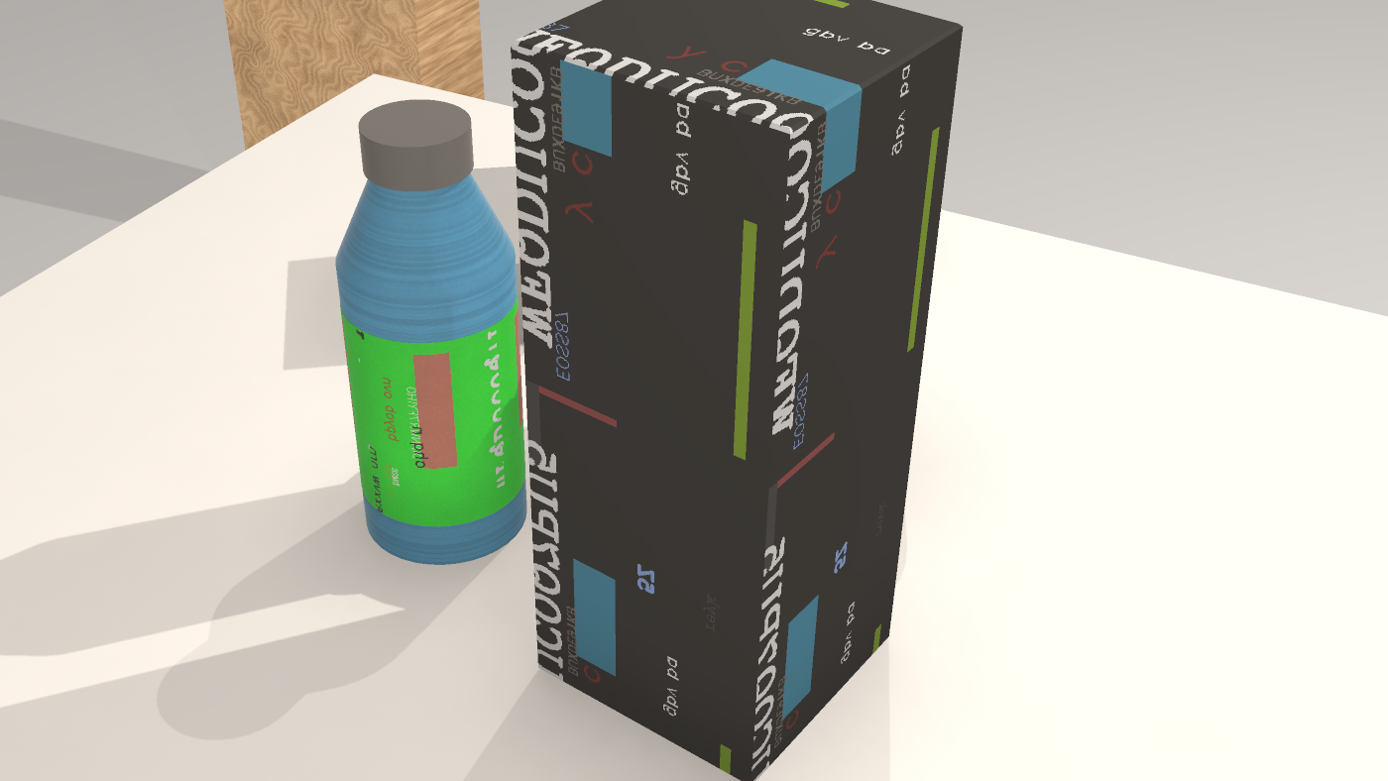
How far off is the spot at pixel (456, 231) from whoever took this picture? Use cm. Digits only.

43.9

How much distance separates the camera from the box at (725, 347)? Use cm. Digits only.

35.4

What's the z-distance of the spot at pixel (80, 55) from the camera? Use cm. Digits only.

247.3

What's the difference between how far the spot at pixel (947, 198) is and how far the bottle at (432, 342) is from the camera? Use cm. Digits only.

170.2

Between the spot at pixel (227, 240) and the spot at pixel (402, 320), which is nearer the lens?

spot at pixel (402, 320)

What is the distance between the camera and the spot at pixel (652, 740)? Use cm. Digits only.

43.4

